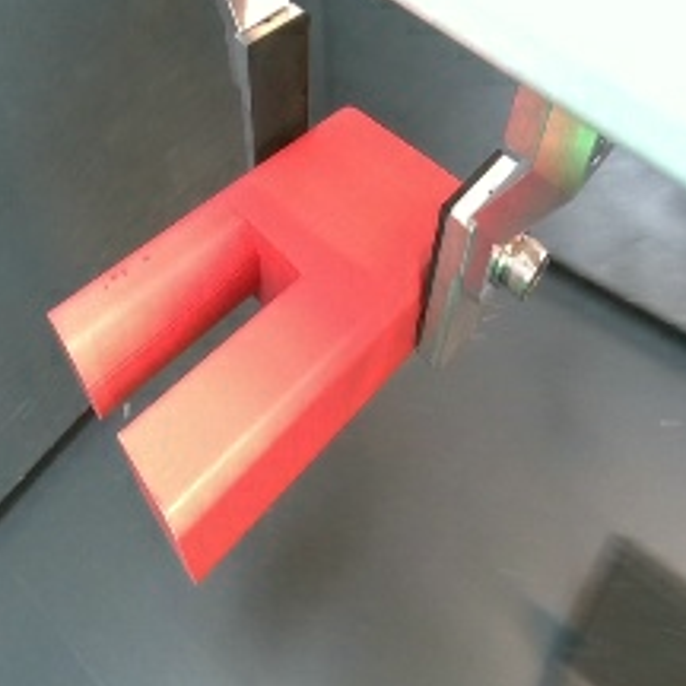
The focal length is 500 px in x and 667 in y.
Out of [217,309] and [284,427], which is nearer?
[284,427]

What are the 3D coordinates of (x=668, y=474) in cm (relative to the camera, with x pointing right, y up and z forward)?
(14.7, -4.5, 22.9)

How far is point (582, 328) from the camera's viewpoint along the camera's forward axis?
26.8 cm

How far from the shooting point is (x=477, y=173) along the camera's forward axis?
12.3 cm

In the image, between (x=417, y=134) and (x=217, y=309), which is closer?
(x=217, y=309)

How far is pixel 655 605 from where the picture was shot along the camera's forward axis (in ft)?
0.558

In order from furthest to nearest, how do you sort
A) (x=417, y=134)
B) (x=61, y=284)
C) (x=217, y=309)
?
(x=417, y=134), (x=61, y=284), (x=217, y=309)

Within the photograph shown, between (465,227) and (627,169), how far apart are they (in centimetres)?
19.6

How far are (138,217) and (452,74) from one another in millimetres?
189

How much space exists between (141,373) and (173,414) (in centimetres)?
3.1

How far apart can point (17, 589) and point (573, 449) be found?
0.242m

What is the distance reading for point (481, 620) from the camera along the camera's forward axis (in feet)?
0.639

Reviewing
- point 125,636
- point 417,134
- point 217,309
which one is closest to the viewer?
point 217,309

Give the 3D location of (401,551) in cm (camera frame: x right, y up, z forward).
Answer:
(2.4, -6.5, 20.6)

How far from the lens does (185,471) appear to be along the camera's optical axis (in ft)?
0.350

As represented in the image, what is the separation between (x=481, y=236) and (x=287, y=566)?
13.2cm

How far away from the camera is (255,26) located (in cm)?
15.2

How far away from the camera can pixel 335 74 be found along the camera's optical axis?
323mm

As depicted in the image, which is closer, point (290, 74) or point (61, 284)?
point (290, 74)

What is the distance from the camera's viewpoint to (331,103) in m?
0.324

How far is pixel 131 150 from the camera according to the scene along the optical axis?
0.784 ft

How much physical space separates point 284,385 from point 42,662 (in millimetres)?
142

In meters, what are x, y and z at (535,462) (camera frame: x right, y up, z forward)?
(0.087, -0.041, 0.229)
